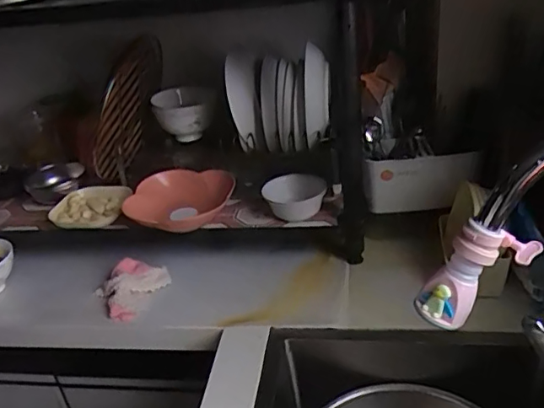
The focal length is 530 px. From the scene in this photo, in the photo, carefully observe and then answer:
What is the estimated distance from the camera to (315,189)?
35.17 inches

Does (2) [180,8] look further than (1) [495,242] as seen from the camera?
Yes

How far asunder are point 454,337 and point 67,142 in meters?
0.884

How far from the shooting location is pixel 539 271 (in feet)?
2.489

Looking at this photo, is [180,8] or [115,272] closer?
[180,8]

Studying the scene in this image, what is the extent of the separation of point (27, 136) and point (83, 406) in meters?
0.606

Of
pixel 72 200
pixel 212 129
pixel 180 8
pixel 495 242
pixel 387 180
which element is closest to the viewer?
pixel 495 242

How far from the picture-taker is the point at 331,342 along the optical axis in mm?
773

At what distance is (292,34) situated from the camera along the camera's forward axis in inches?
39.40

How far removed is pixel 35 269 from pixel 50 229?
0.256 feet

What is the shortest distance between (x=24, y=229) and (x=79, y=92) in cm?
34.7

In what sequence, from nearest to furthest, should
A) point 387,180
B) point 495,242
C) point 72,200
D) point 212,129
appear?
point 495,242 → point 387,180 → point 72,200 → point 212,129

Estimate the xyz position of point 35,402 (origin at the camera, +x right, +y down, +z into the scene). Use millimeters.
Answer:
(-463, 388, 1035)

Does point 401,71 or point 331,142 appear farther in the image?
point 401,71

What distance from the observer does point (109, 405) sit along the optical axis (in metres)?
1.007

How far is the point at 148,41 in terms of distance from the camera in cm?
108.2

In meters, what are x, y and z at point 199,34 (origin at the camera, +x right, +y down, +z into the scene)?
(-0.142, -0.333, 1.038)

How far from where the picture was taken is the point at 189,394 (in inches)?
37.26

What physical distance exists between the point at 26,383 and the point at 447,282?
864 mm

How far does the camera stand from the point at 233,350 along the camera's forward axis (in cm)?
78.9

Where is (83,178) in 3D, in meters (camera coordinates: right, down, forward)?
(-0.381, -0.052, 1.073)

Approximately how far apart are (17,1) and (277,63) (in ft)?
1.431

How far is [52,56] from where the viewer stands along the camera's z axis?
3.879ft
